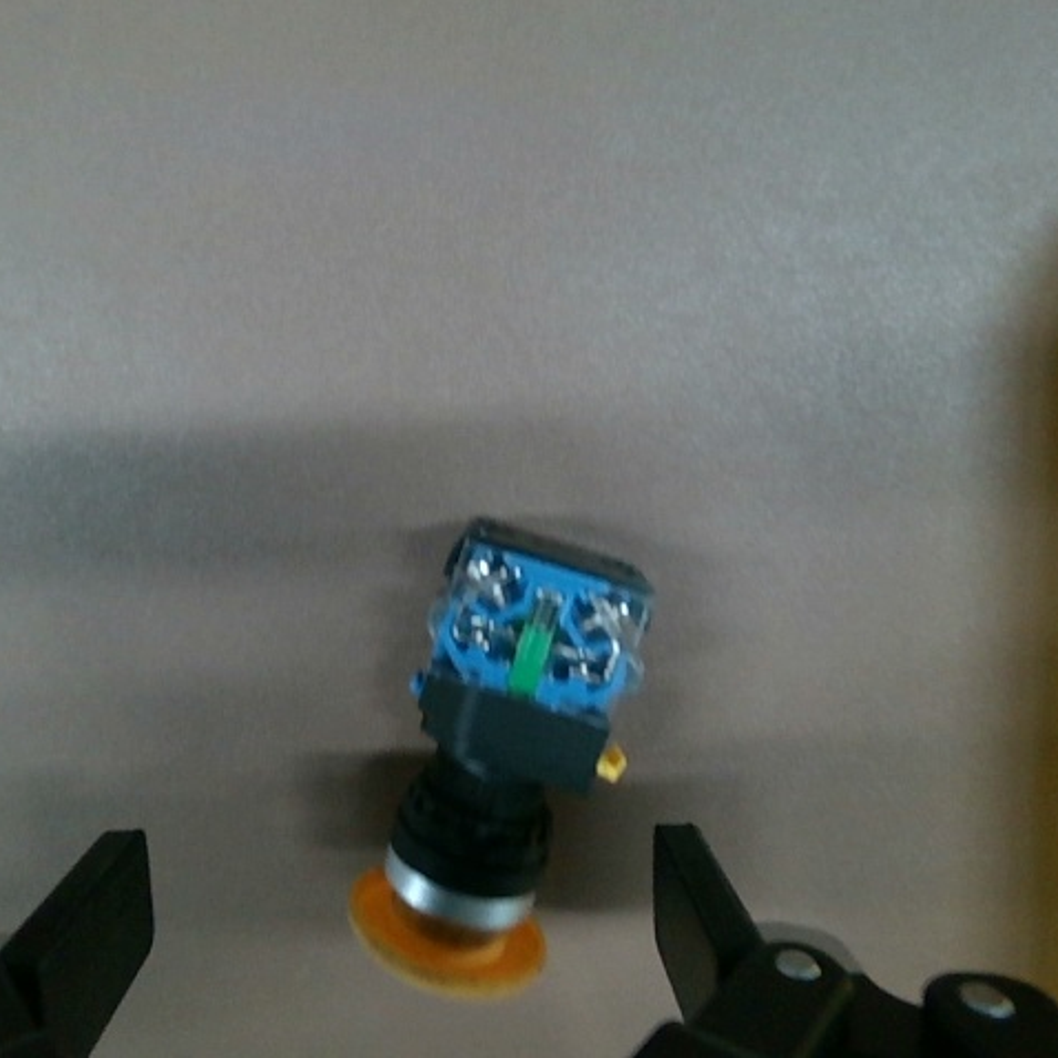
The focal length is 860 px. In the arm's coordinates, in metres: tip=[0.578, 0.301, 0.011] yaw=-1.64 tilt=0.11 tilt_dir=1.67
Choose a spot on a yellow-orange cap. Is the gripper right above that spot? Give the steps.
Yellow-orange cap: pixel (437, 948)
Going straight down, the gripper lands at: (402, 842)
Gap right in the image ≈ 0.008 m
Gap up in the image ≈ -0.012 m
Image right, in the arm's axes = (cos(yaw), sin(yaw)) = (cos(-1.64), sin(-1.64)) = (-0.069, -0.998)
Image up, in the arm's axes = (-sin(yaw), cos(yaw)) = (0.998, -0.069)
Move = gap right × image right + gap up × image up = 0.008 × (-0.069, -0.998) + (-0.012) × (0.998, -0.069) = (-0.013, -0.007) m
New position = tip + move = (0.578, 0.301) + (-0.013, -0.007) = (0.565, 0.294) m
Distance to move = √((-0.013)² + (-0.007)²) = 0.015 m
Lined up (within 0.02 m)? 0.015 < 0.02, so yes
